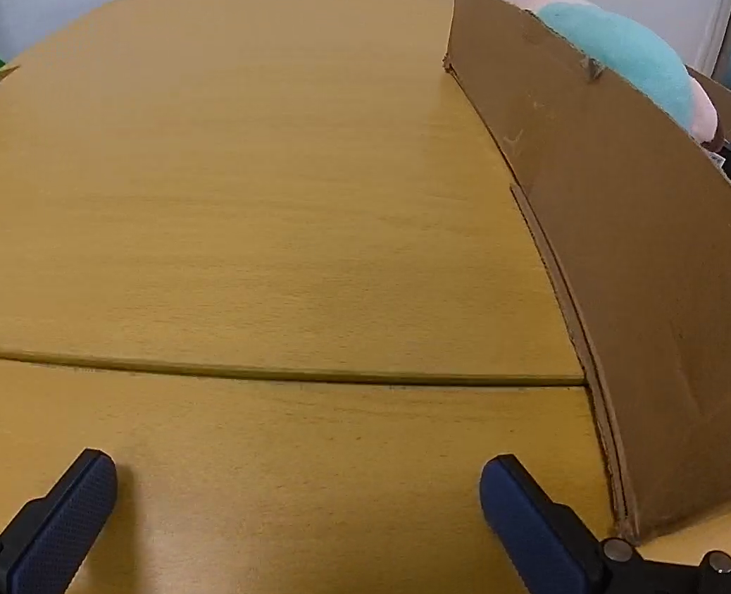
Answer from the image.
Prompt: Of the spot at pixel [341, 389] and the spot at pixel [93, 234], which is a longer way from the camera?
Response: spot at pixel [93, 234]

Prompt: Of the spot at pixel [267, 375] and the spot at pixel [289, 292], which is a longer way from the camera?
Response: spot at pixel [289, 292]

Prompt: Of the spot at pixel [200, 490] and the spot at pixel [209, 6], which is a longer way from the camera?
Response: spot at pixel [209, 6]

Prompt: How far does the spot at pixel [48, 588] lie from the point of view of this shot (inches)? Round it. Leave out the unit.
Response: 2

